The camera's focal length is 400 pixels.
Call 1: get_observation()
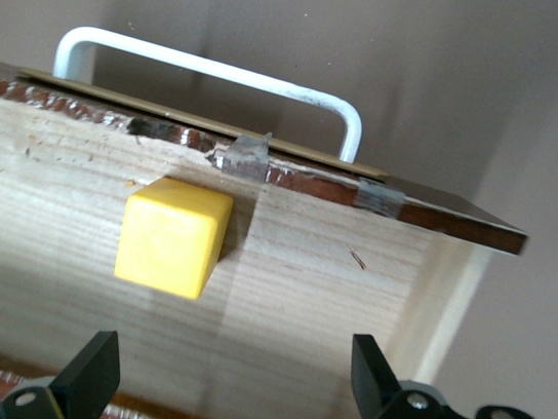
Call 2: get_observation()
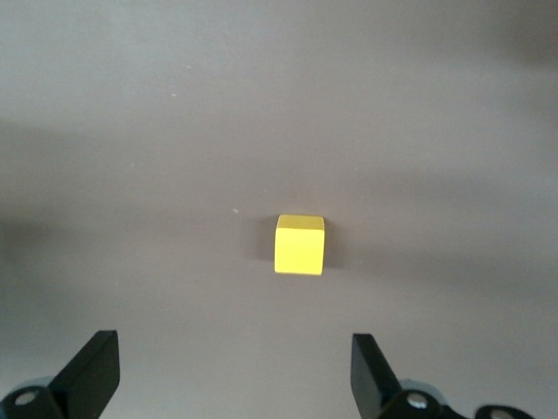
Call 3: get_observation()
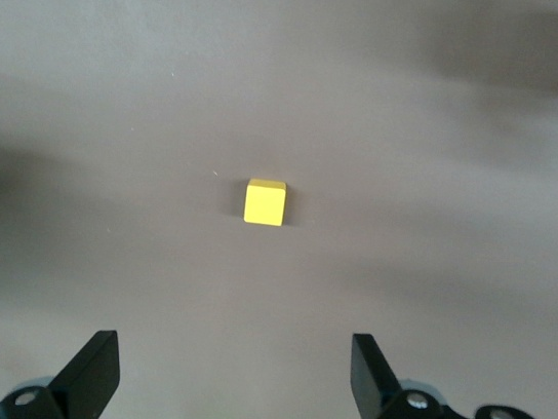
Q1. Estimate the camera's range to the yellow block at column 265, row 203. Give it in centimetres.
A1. 51.0 cm

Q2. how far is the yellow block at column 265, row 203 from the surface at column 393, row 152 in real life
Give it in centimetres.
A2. 18.6 cm

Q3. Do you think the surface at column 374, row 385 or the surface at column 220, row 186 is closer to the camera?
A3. the surface at column 374, row 385

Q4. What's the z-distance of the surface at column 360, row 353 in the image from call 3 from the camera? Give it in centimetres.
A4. 13.8 cm

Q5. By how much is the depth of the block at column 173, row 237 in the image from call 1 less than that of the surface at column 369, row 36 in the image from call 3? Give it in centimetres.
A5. 29.0 cm

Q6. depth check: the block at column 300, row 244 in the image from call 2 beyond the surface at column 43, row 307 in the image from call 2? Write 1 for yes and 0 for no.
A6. 0

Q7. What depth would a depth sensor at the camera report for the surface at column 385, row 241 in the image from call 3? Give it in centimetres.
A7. 56.9 cm

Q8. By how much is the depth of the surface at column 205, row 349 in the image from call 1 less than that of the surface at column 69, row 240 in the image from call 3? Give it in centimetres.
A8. 30.8 cm

